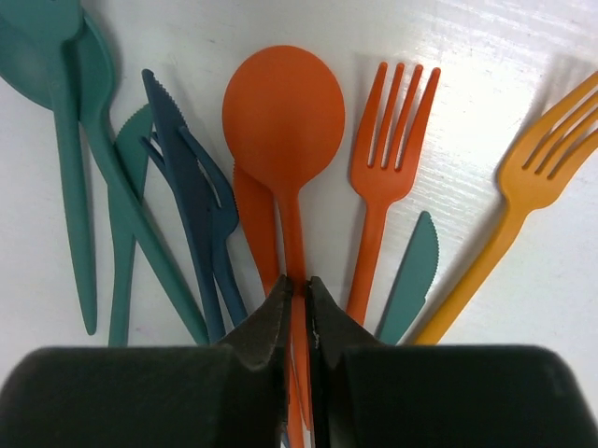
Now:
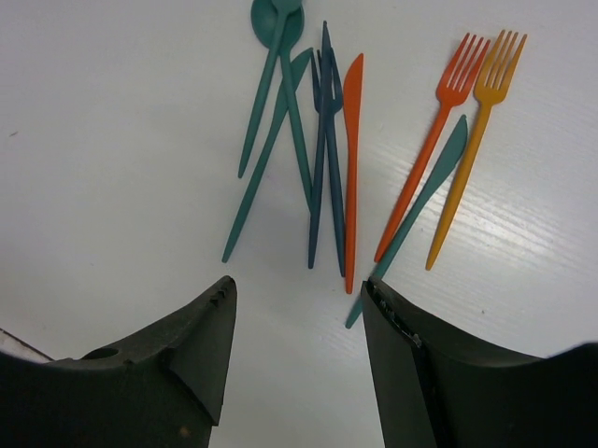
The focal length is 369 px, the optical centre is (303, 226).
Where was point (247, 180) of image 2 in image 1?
[104, 337]
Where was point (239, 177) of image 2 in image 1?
[90, 334]
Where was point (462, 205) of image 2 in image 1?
hidden
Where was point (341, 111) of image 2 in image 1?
[237, 226]
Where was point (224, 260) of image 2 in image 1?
hidden
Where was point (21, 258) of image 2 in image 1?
out of view
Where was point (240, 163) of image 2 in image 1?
[84, 314]
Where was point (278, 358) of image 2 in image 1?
out of view
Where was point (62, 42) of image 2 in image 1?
out of view
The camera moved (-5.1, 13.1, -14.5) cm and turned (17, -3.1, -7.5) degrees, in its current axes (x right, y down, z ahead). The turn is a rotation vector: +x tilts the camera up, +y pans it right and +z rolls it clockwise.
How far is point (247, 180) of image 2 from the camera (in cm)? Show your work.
Match in image 1: (104, 337)
Lens distortion: small
Corrected for the turn = (104, 337) rotated by (-17, 3.1, 7.5) degrees = (83, 435)
Parallax in y = 435 - 180 = 255 px
Pixels from centre = 435 - 226 = 209 px
Depth = (focal length * move down - pixels from centre * move ahead) / parallax = (369 * 13.1 - 209 * (-14.5)) / 255 = (4833.9 - (-3030.5)) / 255 = 7864.4 / 255 = 30.8 cm
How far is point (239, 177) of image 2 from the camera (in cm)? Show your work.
Match in image 1: (90, 334)
Lens distortion: small
Corrected for the turn = (90, 334) rotated by (-17, 3.1, 7.5) degrees = (69, 429)
Parallax in y = 429 - 177 = 252 px
Pixels from centre = 429 - 226 = 203 px
Depth = (focal length * move down - pixels from centre * move ahead) / parallax = (369 * 13.1 - 203 * (-14.5)) / 252 = (4833.9 - (-2943.5)) / 252 = 7777.4 / 252 = 30.9 cm
